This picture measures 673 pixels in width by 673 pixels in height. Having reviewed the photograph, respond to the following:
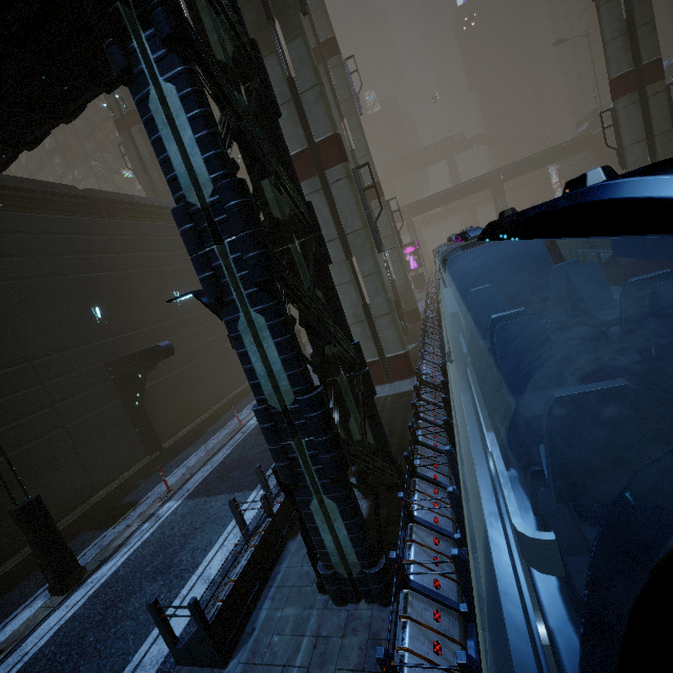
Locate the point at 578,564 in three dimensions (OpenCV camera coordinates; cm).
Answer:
(238, 224, 331)

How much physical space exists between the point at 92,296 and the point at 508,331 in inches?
736

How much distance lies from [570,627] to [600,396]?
2.98m

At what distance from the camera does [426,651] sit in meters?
4.04

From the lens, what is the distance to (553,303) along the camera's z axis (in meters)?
5.28

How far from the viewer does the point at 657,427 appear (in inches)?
111

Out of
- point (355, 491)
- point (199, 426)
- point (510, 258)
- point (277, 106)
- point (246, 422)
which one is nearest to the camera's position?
point (277, 106)

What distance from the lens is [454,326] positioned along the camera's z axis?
11.4ft

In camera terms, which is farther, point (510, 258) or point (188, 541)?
point (188, 541)

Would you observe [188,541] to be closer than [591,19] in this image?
Yes

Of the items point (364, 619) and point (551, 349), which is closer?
point (551, 349)

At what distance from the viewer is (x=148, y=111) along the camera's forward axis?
4293 millimetres

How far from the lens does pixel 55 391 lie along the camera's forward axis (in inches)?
530

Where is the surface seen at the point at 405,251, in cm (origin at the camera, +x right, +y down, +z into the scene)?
(817, -1005, 3994)

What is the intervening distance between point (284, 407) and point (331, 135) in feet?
38.3

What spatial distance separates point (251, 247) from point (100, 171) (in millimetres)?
61948

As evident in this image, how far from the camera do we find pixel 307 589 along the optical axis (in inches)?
241

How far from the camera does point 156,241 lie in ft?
67.3

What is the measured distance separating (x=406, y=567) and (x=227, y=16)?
9.38 m

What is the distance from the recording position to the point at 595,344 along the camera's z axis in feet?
14.2

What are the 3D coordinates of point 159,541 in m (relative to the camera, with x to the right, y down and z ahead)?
(-4.83, 5.58, 9.18)

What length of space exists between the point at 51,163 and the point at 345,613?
7186cm

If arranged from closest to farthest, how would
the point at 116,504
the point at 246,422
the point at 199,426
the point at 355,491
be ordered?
the point at 355,491
the point at 116,504
the point at 246,422
the point at 199,426
